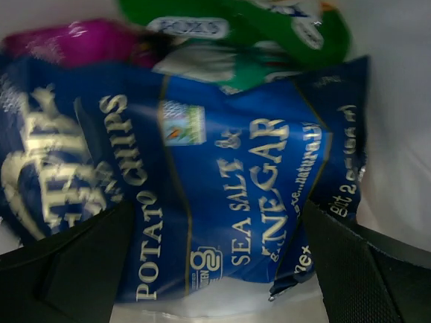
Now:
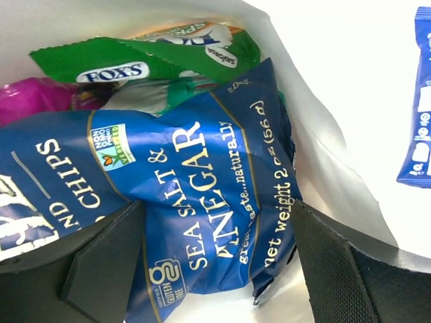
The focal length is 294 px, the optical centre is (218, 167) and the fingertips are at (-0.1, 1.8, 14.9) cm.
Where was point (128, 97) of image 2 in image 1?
[188, 58]
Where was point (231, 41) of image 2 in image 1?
[322, 18]
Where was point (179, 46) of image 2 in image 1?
[266, 12]
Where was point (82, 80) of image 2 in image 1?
[153, 26]
